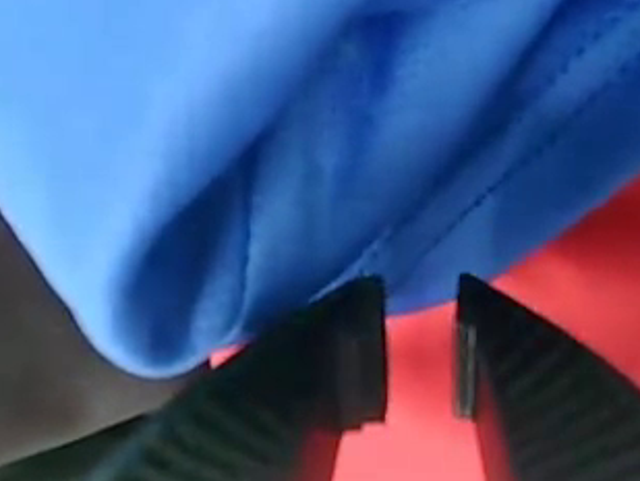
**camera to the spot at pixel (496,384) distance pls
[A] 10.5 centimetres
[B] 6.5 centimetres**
[A]

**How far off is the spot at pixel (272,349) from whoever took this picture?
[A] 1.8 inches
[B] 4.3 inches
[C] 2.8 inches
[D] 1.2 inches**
[B]

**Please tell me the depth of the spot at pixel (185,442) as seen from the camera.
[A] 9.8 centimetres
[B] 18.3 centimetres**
[A]

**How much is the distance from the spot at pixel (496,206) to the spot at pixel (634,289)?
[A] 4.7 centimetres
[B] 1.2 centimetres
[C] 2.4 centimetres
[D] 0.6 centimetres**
[C]

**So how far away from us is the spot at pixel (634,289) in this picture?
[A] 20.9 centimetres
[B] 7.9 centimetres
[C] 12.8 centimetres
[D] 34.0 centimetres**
[C]

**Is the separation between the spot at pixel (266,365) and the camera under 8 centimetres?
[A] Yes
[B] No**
[B]

